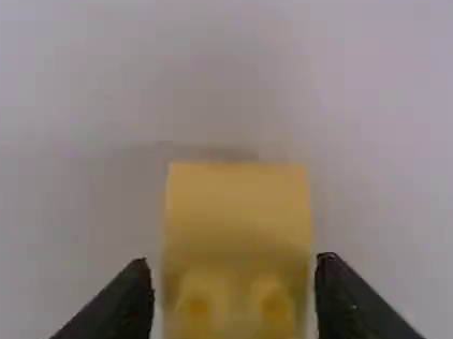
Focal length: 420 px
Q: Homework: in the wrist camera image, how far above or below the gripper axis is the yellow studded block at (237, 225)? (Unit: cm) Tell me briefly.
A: 2.0 cm up.
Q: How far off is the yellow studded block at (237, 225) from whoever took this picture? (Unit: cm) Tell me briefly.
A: Roughly 8.1 cm.
